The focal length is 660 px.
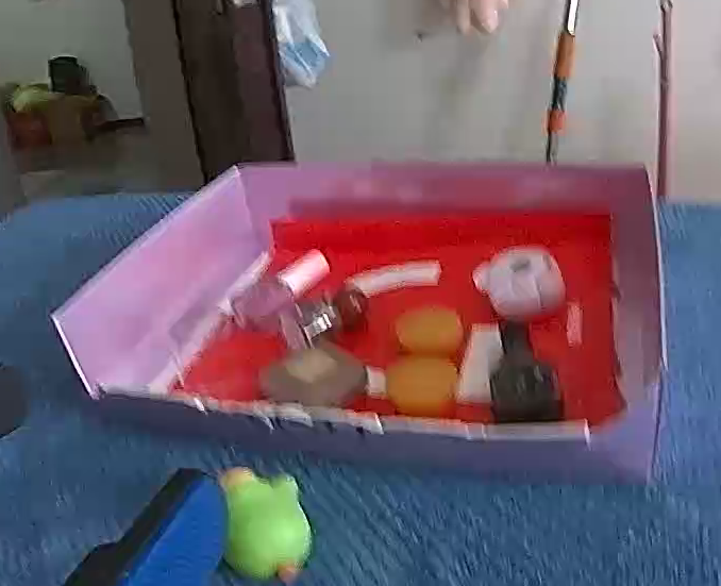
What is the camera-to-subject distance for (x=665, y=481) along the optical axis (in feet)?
0.854

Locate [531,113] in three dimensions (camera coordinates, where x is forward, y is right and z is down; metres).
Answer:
(1.391, 0.374, -0.406)

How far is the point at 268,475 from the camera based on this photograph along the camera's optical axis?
1.028 ft

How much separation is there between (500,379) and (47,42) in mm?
4912

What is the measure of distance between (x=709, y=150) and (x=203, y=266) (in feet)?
4.046

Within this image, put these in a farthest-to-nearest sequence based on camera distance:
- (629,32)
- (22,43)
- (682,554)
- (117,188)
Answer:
(22,43) → (117,188) → (629,32) → (682,554)

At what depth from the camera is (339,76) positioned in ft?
4.989

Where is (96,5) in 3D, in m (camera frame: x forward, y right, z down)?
(3.890, -1.881, -1.897)

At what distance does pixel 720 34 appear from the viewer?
1144mm

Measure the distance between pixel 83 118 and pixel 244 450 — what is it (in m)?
4.351

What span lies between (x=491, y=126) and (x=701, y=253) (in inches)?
42.61

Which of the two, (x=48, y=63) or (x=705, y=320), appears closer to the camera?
(x=705, y=320)

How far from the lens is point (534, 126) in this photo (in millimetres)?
1404

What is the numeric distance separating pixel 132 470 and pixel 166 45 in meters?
1.484

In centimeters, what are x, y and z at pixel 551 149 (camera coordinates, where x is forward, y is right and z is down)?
(124.4, 37.6, -28.9)

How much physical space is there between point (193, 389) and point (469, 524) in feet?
0.628

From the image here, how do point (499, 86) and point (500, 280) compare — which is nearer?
point (500, 280)

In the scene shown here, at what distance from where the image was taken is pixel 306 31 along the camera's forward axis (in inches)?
42.00

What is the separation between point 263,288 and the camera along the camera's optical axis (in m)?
0.434

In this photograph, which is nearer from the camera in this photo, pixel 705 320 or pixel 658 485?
pixel 658 485

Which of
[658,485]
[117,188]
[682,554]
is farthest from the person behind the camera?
[117,188]

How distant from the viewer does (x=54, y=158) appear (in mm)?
4121

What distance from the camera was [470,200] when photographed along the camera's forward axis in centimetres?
45.5
